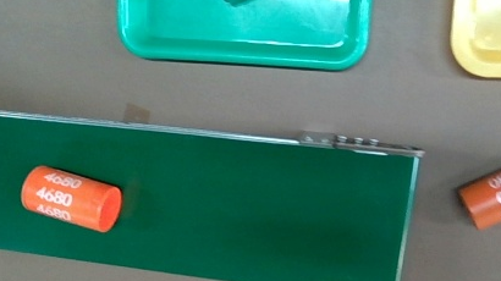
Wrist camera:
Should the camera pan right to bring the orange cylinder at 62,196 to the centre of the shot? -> No
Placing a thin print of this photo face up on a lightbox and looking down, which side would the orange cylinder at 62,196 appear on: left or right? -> Left
